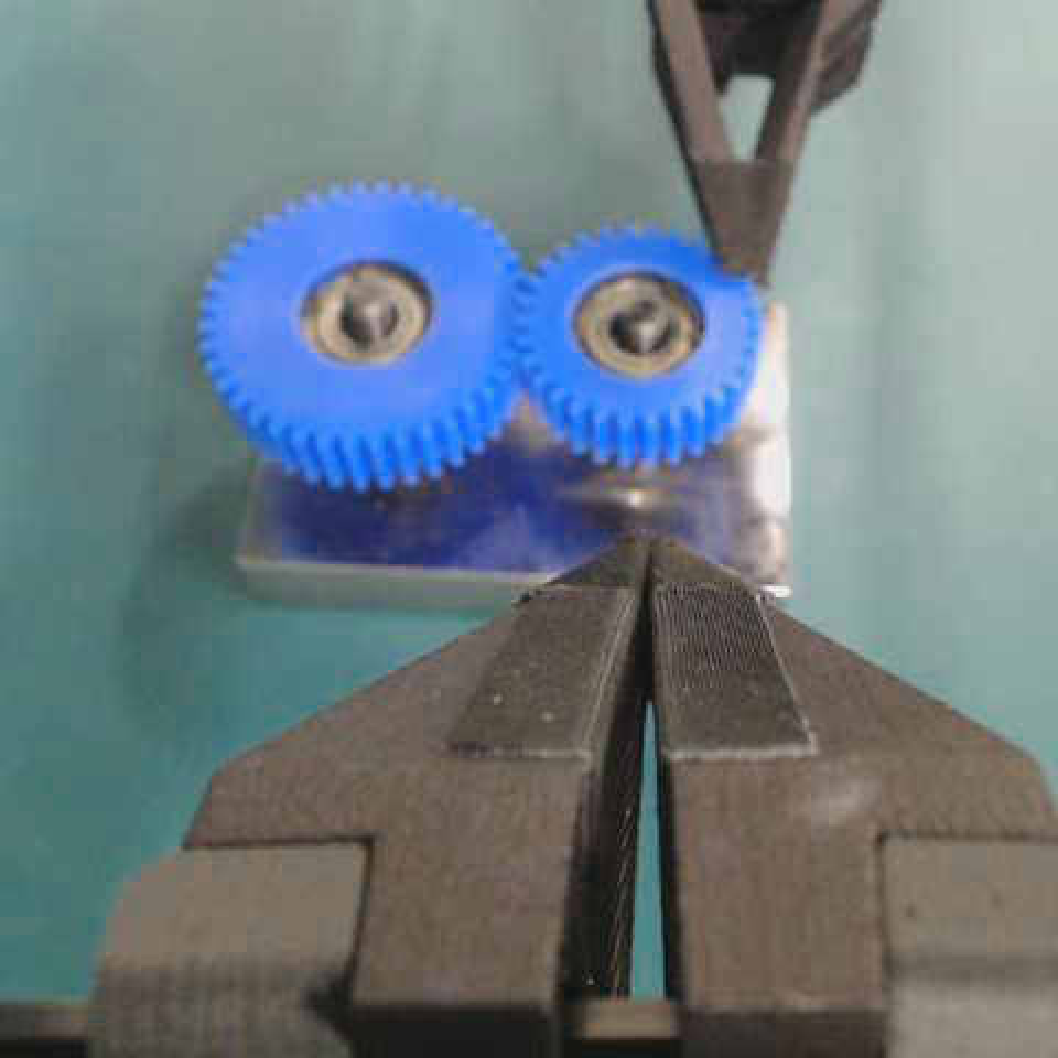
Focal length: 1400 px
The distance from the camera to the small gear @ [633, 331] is 33.6 centimetres.
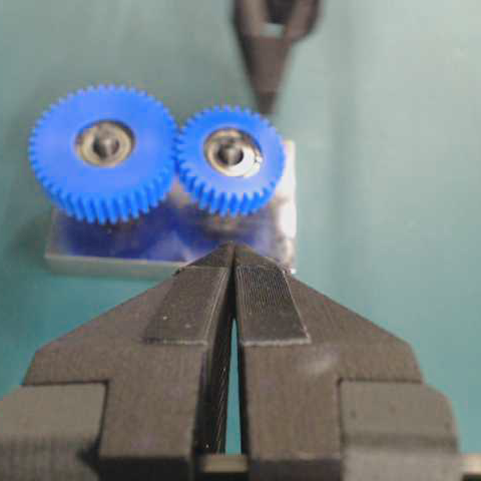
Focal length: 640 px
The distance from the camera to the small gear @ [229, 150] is 33.7 centimetres.
